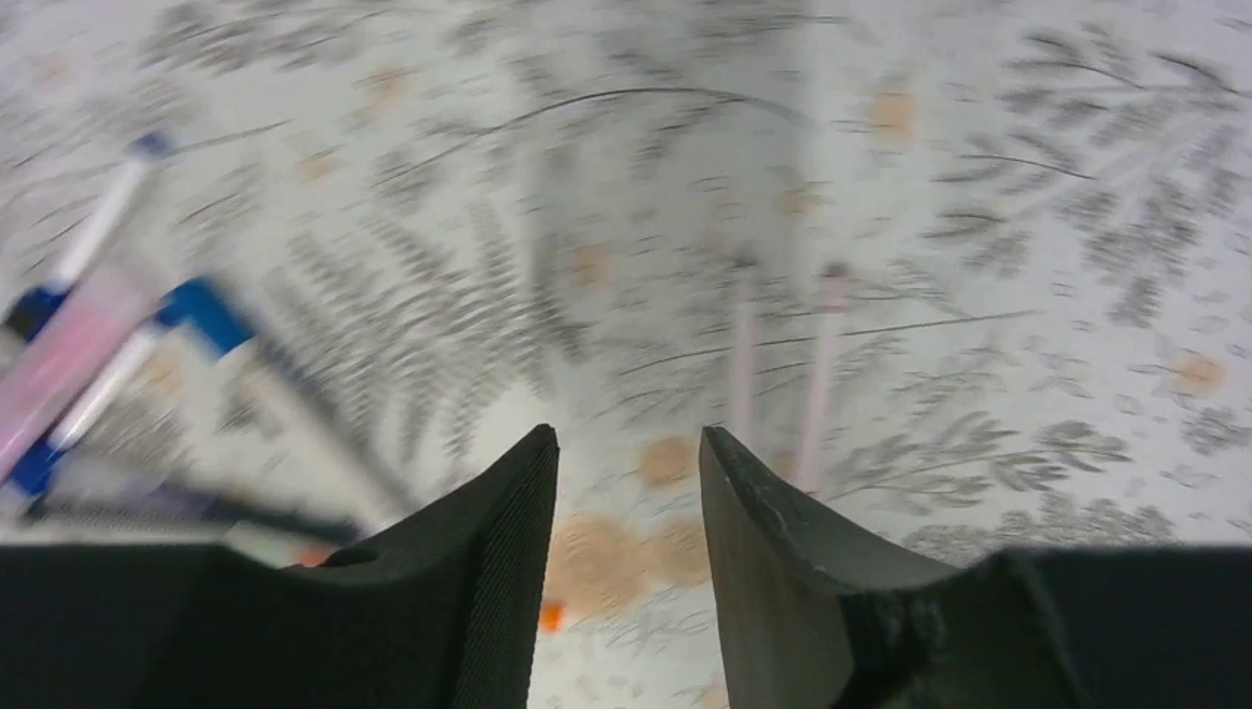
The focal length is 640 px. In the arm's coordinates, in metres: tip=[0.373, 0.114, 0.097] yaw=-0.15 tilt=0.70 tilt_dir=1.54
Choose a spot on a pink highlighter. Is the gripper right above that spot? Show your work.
Pink highlighter: at (111, 303)
Where the gripper would land: (657, 365)
Offset right in the picture ≈ -0.216 m
Offset up in the picture ≈ 0.024 m
Picture right, in the arm's axes = (cos(yaw), sin(yaw)) = (cos(-0.15), sin(-0.15)) = (0.989, -0.149)
Picture up, in the arm's axes = (-sin(yaw), cos(yaw)) = (0.149, 0.989)
Move = offset right × picture right + offset up × picture up = -0.216 × (0.989, -0.149) + 0.024 × (0.149, 0.989) = (-0.210, 0.056) m
New position = tip + move = (0.373, 0.114) + (-0.210, 0.056) = (0.163, 0.170) m
Distance to move = √((-0.210)² + 0.056²) = 0.217 m
Lined up (within 0.02 m)? 0.217 ≥ 0.02, so no
